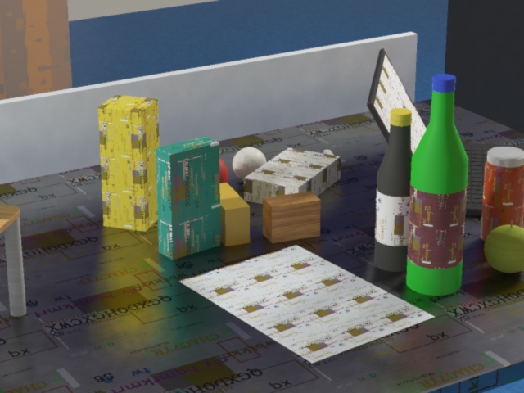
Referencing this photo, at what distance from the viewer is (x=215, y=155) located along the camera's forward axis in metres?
1.939

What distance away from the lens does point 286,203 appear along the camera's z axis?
6.542 feet

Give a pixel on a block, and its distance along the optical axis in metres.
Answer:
(291, 217), 1.999 metres

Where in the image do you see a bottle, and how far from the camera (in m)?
[437, 199], 1.785 m

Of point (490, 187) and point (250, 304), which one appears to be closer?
point (250, 304)

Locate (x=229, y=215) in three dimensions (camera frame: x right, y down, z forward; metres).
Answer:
(-0.048, 0.028, 1.977)

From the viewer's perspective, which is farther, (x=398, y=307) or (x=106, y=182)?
(x=106, y=182)

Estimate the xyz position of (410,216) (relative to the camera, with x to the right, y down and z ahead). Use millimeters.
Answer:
(203, 27, 1826)

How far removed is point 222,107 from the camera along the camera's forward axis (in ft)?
8.266

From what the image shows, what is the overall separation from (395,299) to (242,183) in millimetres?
487

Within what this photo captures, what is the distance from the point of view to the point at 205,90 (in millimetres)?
2488

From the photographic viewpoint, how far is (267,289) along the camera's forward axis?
1.855 metres

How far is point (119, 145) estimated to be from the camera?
6.574ft

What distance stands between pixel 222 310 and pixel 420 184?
31.5 cm

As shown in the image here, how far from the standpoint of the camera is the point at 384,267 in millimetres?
1913

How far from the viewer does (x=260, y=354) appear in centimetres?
167.9

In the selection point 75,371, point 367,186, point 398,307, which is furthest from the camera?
point 367,186

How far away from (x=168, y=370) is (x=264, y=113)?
3.319 ft

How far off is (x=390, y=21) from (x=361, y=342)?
509.5 centimetres
